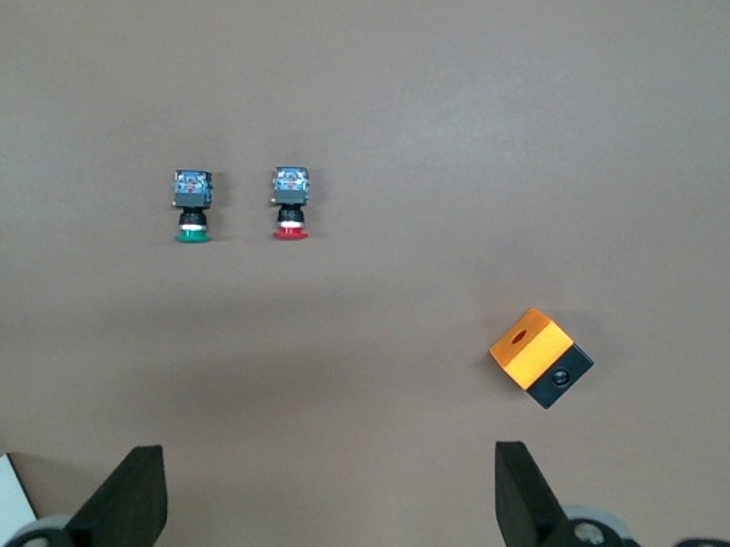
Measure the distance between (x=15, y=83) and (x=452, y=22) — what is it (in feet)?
1.644

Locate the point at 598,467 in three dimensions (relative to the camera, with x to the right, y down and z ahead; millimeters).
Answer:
(283, 236, 686)

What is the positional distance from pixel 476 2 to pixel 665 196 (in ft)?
1.012

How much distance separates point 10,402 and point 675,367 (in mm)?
800

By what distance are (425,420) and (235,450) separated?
0.233 metres

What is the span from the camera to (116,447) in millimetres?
691

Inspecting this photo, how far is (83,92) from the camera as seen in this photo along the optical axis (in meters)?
0.630

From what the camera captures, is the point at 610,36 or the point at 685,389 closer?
the point at 610,36

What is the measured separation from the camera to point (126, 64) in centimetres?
62.4

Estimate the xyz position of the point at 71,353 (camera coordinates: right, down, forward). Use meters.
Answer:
(-0.351, 0.095, 0.675)

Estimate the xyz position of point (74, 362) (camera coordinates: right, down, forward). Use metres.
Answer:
(-0.348, 0.106, 0.676)

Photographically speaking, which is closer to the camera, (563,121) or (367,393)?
(563,121)

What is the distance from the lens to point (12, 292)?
66.4cm

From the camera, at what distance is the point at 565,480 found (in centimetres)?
69.0

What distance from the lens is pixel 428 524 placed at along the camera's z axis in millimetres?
701

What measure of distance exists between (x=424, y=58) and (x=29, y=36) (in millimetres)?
447

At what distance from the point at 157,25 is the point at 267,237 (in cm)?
26.8

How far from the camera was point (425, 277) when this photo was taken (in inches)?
25.79

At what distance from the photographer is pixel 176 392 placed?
0.680 meters

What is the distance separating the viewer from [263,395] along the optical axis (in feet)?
2.227
